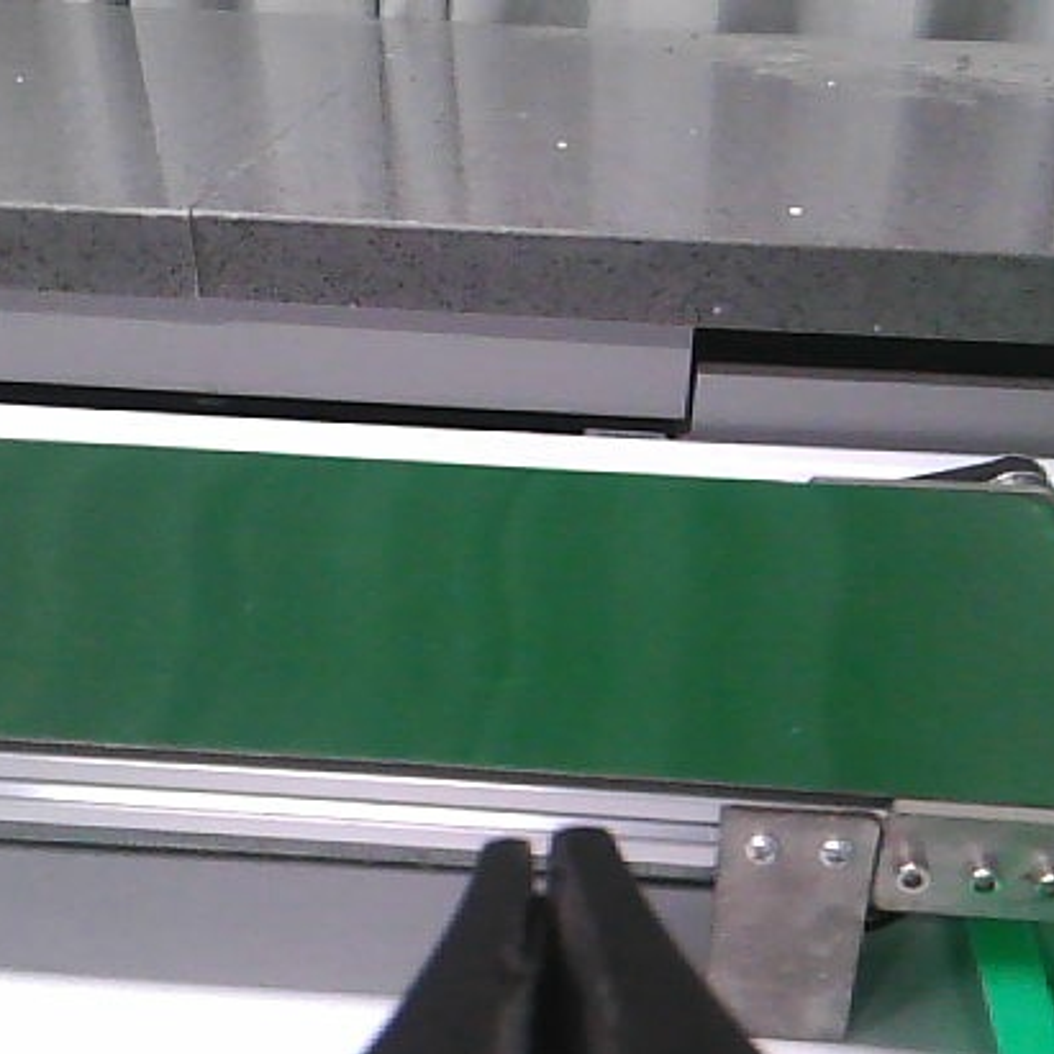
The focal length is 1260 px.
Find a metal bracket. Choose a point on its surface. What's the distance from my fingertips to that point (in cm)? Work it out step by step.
Where the fingertips would meet: pixel (570, 932), depth ≈ 11.7 cm
Metal bracket: pixel (793, 865), depth ≈ 27.5 cm
Ahead = object depth − fingertip depth = 27.5 − 11.7 = 15.8 cm
Right of the fingertips ≈ 5.3 cm
Down from the fingertips ≈ 2.9 cm
Total distance = √(ahead² + right² + down²) = √(15.8² + 5.3² + 2.9²) = 16.9 cm
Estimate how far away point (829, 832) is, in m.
0.270
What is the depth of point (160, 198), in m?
0.556
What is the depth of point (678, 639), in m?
0.320
